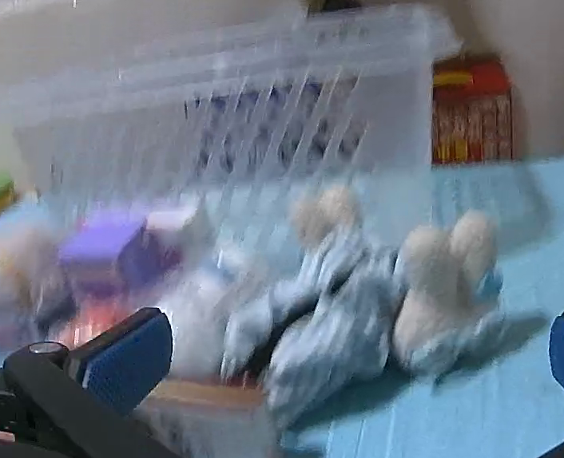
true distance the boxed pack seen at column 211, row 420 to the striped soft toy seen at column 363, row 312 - 73 millimeters
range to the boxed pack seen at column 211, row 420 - 196 millimeters
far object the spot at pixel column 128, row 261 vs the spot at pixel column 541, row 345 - the spot at pixel column 128, row 261
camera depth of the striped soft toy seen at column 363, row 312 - 229 millimeters
